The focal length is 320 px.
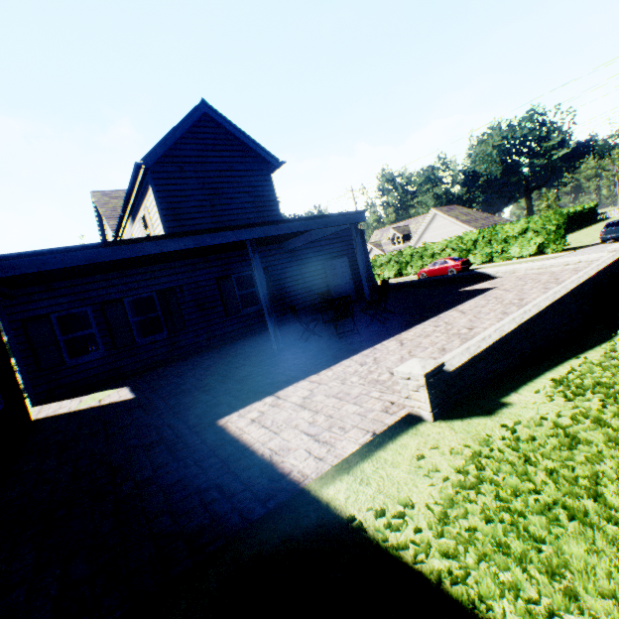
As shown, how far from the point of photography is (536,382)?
14.8 feet

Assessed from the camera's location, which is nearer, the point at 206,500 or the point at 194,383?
the point at 206,500

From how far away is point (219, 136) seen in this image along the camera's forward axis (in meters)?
13.0

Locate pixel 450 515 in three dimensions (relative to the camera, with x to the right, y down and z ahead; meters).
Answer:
(1.09, 1.59, 2.46)

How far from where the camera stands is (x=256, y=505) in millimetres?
2892

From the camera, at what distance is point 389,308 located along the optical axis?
37.6ft

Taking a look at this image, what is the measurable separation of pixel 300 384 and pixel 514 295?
6.69 metres

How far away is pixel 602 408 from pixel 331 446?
9.40ft

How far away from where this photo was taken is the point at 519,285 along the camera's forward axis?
9.87 meters

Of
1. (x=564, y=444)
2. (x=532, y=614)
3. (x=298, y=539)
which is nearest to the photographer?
(x=532, y=614)

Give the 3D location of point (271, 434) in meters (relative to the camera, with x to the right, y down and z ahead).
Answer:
(-0.50, 1.64, 4.15)

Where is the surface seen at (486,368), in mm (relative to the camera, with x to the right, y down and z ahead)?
(2606, 868, 4699)

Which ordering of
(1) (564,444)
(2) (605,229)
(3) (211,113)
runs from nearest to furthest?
(1) (564,444) → (3) (211,113) → (2) (605,229)

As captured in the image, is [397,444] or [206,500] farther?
[397,444]

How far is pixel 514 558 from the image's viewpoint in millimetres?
1986

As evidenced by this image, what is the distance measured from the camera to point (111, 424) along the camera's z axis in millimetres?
6128

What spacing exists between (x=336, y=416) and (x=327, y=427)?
272 mm

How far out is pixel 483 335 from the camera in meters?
4.94

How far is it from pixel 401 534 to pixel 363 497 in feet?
1.69

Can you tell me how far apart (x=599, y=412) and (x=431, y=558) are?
251 centimetres

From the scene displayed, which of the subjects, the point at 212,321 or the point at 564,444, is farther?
the point at 212,321

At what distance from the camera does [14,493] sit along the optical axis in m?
4.25

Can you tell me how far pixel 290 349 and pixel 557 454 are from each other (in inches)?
256
